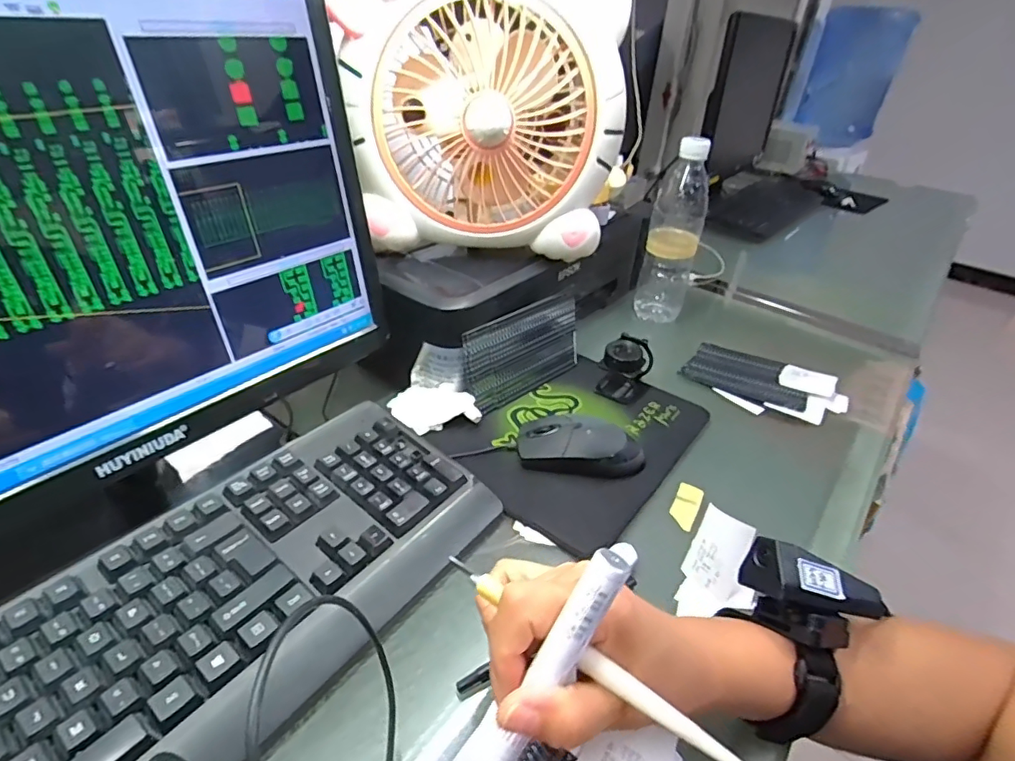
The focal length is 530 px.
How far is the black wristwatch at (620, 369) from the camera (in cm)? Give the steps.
Opposite edges: (636, 337), (611, 400)
Physical span ≈ 7.4 cm
Span in the image = √((636 - 611)² + (400 - 337)²) = 68 px
Distance = focal length · physical span / span in the image = 530 · 7.4 / 68 = 57.7 cm
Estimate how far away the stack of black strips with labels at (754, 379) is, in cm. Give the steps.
Opposite edges: (681, 367), (847, 410)
Physical span ≈ 19.7 cm
Span in the image = √((847 - 681)² + (410 - 367)²) = 171 px
Distance = focal length · physical span / span in the image = 530 · 19.7 / 171 = 61.1 cm
